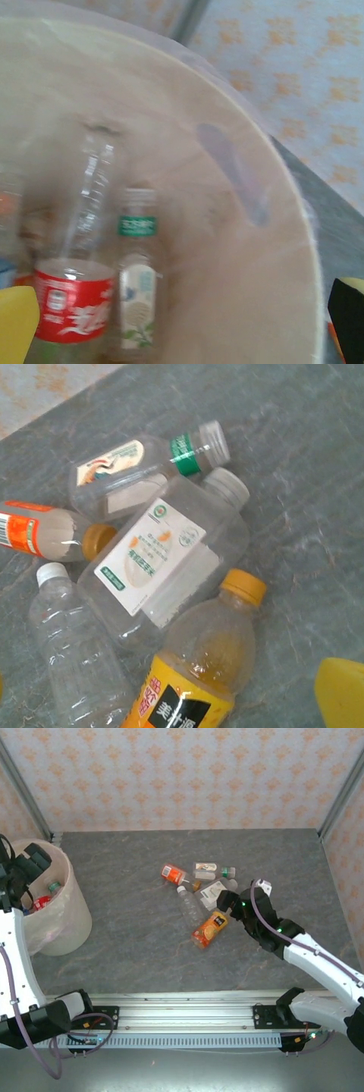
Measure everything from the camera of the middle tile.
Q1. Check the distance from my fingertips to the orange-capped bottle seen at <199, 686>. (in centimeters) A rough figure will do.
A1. 12cm

